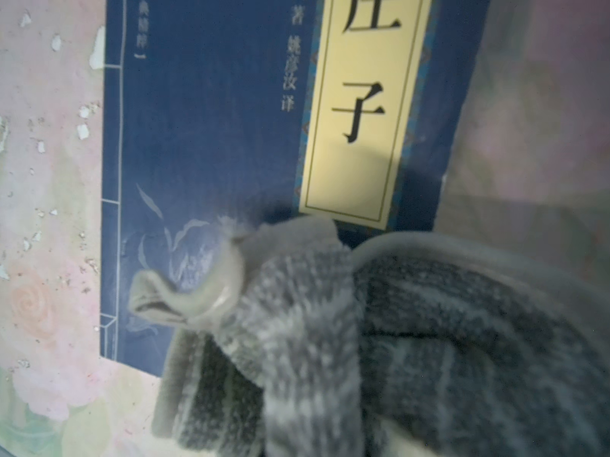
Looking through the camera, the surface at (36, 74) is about 13 cm away.
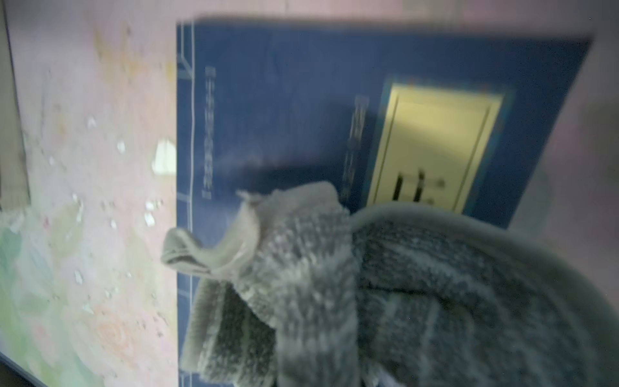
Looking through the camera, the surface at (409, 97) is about 8 cm away.
